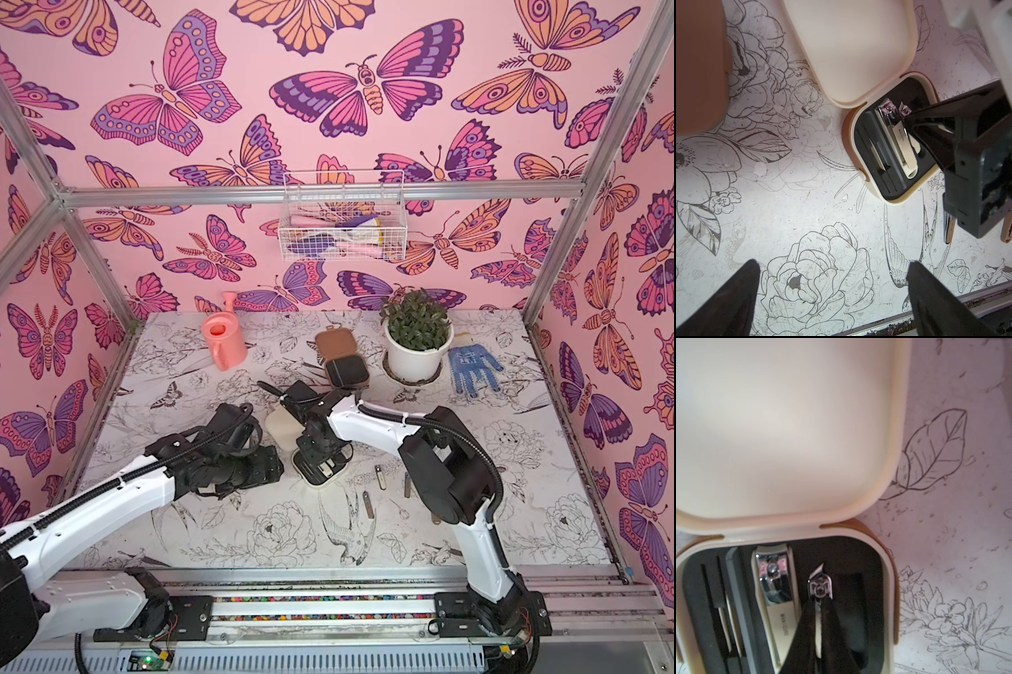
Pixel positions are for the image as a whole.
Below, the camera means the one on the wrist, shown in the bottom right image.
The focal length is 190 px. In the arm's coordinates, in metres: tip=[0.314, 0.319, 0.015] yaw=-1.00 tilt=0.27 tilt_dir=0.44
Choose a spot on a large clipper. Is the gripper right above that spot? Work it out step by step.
Large clipper: at (782, 625)
Going straight down, the gripper lands at: (818, 590)
Error right in the picture ≈ -0.019 m
Error up in the picture ≈ -0.005 m
Picture right, in the arm's axes = (cos(yaw), sin(yaw)) = (cos(-1.00), sin(-1.00)) = (0.540, -0.841)
Picture up, in the arm's axes = (-sin(yaw), cos(yaw)) = (0.841, 0.540)
Move = error right × picture right + error up × picture up = -0.019 × (0.540, -0.841) + (-0.005) × (0.841, 0.540) = (-0.014, 0.013) m
Target = tip + move = (0.314, 0.319) + (-0.014, 0.013) = (0.300, 0.332) m
Length of the move = √((-0.014)² + 0.013²) = 0.019 m
Lined up (within 0.02 m)? 0.019 < 0.02, so yes
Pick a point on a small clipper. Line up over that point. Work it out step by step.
Small clipper: at (820, 584)
Going straight down, the gripper lands at: (818, 590)
Error right in the picture ≈ 0.000 m
Error up in the picture ≈ 0.013 m
Picture right, in the arm's axes = (cos(yaw), sin(yaw)) = (cos(-1.00), sin(-1.00)) = (0.540, -0.841)
Picture up, in the arm's axes = (-sin(yaw), cos(yaw)) = (0.841, 0.540)
Move = error right × picture right + error up × picture up = 0.000 × (0.540, -0.841) + 0.013 × (0.841, 0.540) = (0.011, 0.007) m
Target = tip + move = (0.314, 0.319) + (0.011, 0.007) = (0.325, 0.326) m
Length of the move = √(0.011² + 0.007²) = 0.013 m
Lined up before moving (within 0.02 m)? 0.013 < 0.02, so yes
